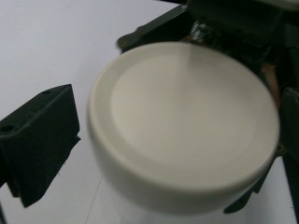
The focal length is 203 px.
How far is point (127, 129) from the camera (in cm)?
7.4
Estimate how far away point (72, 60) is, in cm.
31.1
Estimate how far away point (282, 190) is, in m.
0.221
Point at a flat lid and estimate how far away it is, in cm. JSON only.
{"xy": [181, 126], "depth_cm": 7.7}
